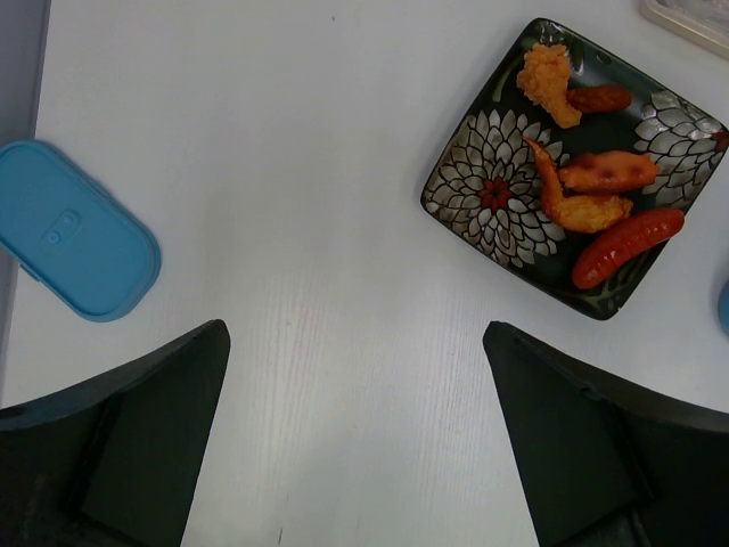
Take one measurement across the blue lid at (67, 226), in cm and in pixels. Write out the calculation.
Actual span ≈ 10.3 cm
Opposite edges: (28, 273), (101, 188)
Span in pixels = sqrt((101 - 28)^2 + (273 - 188)^2) = 112 px
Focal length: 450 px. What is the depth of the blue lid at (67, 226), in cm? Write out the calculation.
Distance from the camera = focal length * actual span / span in pixels = 450 * 10.3 / 112 = 41.4 cm
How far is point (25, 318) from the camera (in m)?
0.413
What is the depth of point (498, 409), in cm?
39.1
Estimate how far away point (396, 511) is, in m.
0.397
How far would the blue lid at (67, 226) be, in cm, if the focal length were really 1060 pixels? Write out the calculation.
Distance from the camera = focal length * actual span / span in pixels = 1060 * 10.3 / 112 = 97.5 cm
